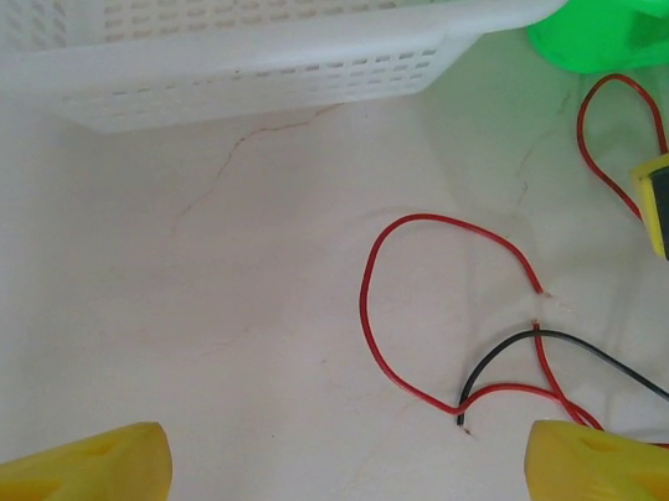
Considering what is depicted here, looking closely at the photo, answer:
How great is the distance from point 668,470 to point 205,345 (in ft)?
0.68

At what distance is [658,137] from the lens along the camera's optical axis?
0.28 m

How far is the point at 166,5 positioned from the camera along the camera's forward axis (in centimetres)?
28.7

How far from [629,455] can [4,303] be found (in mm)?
275

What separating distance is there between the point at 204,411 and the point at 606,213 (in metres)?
0.23

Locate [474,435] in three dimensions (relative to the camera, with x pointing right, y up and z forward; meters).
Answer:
(0.068, -0.090, 0.232)

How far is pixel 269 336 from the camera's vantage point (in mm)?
244

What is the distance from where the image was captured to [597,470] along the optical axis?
0.07 meters

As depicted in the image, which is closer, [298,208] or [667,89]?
[298,208]

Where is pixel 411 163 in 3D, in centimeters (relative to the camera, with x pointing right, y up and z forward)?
(4.2, 4.8, 26.9)

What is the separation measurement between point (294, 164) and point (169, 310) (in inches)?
4.00

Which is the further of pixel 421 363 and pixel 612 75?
pixel 612 75

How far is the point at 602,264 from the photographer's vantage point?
25.6 cm

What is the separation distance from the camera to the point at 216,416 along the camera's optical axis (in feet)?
0.77

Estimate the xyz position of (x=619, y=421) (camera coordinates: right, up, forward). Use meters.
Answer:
(0.141, -0.084, 0.235)

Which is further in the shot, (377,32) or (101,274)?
(101,274)

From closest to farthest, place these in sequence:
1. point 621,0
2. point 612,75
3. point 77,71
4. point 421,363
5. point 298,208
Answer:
point 77,71 → point 621,0 → point 421,363 → point 298,208 → point 612,75

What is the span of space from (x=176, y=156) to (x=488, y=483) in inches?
9.10

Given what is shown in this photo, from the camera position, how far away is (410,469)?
22.8cm

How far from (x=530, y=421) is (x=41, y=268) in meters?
0.26

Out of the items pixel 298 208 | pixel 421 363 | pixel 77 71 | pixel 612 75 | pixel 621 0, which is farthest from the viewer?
pixel 612 75

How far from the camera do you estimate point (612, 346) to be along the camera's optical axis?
0.802 feet

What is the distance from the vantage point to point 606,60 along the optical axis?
0.845ft
